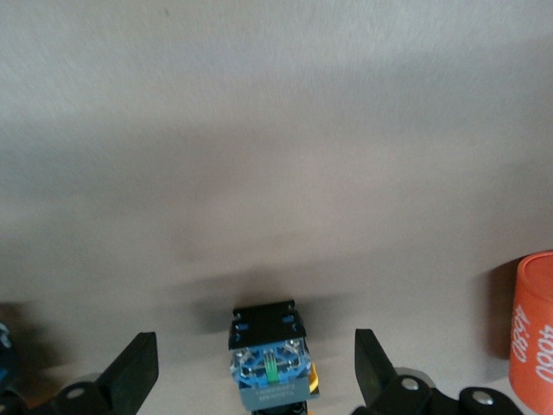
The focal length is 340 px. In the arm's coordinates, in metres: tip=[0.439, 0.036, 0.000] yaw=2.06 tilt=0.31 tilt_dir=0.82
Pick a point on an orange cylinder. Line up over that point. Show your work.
Orange cylinder: pixel (530, 367)
Going straight down, the gripper lands at: (258, 337)
Gap right in the picture ~ 0.143 m
Gap up in the picture ~ -0.026 m
Picture right, in the arm's axes = (cos(yaw), sin(yaw)) = (cos(2.06), sin(2.06)) = (-0.470, 0.883)
Picture up, in the arm's axes = (-sin(yaw), cos(yaw)) = (-0.883, -0.470)
Move = gap right * picture right + gap up * picture up = 0.143 * (-0.470, 0.883) + (-0.026) * (-0.883, -0.470) = (-0.044, 0.138) m
Target = tip + move = (0.439, 0.036) + (-0.044, 0.138) = (0.395, 0.174) m
Length of the move = sqrt((-0.044)**2 + 0.138**2) = 0.145 m
Lined up before moving (within 0.02 m)? 0.145 >= 0.02, so no
